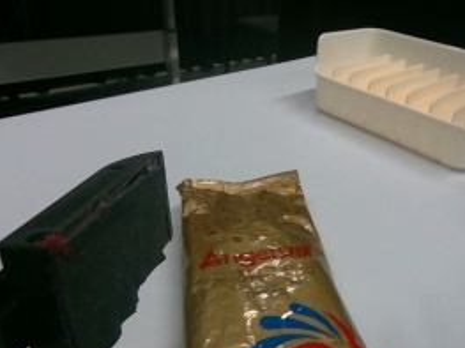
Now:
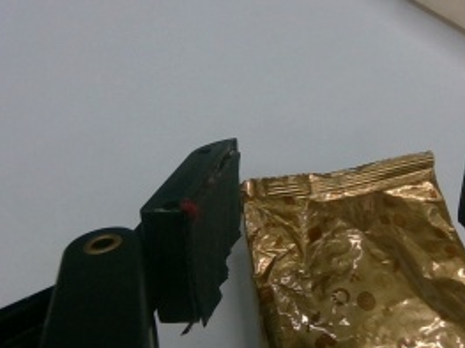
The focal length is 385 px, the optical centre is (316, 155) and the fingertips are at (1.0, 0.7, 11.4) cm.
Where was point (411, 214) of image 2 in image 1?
[280, 199]
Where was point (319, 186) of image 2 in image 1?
[228, 187]
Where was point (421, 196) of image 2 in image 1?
[288, 192]
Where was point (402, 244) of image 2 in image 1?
[269, 209]
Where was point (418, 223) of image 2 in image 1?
[283, 202]
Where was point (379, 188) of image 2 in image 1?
[263, 188]
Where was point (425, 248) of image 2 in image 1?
[283, 210]
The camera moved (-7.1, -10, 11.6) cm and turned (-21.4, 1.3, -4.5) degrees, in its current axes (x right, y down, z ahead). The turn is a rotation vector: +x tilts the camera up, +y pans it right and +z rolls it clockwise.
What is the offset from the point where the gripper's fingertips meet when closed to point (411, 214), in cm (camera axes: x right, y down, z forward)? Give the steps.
In image 1: (280, 199)
Lens distortion: small
With the camera's turn undone = (280, 199) rotated by (21.4, -1.3, 4.5) degrees = (272, 49)
Shift in y = 49 − 214 = -165 px
Pixels from centre = 49 − 155 = -106 px
Depth = (focal length × move down − pixels from centre × move ahead) / shift = (385 × (-10) − (-106) × 11.6) / (-165) = (-3850 − (-1229.6)) / (-165) = -2620.4 / (-165) = 15.9 cm
Right of the camera = (x − centre x) × depth / focal length = (411 − 316) × 15.9 / 385 = 3.9 cm
Down from the camera = (y − centre y) × depth / focal length = (214 − 155) × 15.9 / 385 = 2.4 cm
Offset = (right, down, depth) − fingertips = (3.9, 2.4, 15.9) − (1.0, 0.7, 11.4) = (2.9, 1.7, 4.5) cm
Between the fingers? no
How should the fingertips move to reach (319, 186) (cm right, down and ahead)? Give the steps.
In image 1: (228, 187)
Lens distortion: small
With the camera's turn undone = (228, 187) rotated by (21.4, -1.3, 4.5) degrees = (218, 32)
Shift in y = 32 − 186 = -154 px
Pixels from centre = 32 − 155 = -123 px
Depth = (focal length × move down − pixels from centre × move ahead) / shift = (385 × (-10) − (-123) × 11.6) / (-154) = (-3850 − (-1426.8)) / (-154) = -2423.2 / (-154) = 15.7 cm
Right of the camera = (x − centre x) × depth / focal length = (319 − 316) × 15.7 / 385 = 0.1 cm
Down from the camera = (y − centre y) × depth / focal length = (186 − 155) × 15.7 / 385 = 1.3 cm
Offset = (right, down, depth) − fingertips = (0.1, 1.3, 15.7) − (1.0, 0.7, 11.4) = (-0.9, 0.6, 4.3) cm
Between the fingers? no
